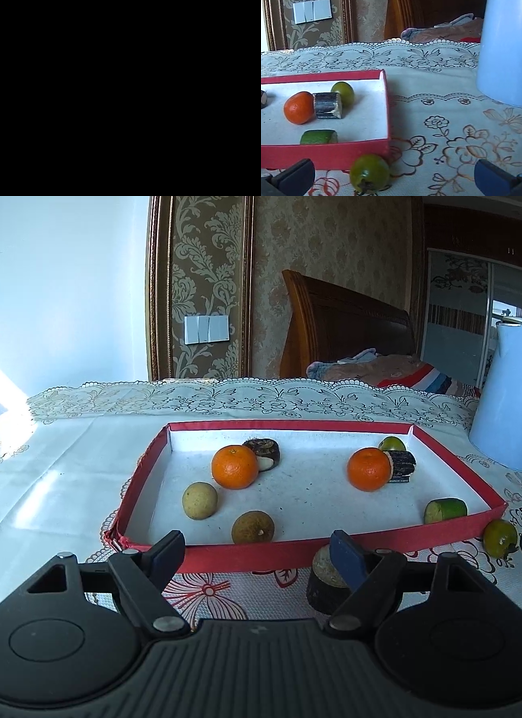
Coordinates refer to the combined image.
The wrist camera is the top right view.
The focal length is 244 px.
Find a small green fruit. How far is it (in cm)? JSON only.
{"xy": [368, 173], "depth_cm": 18.4}
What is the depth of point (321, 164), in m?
0.214
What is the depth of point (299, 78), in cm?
36.9
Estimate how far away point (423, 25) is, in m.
1.291
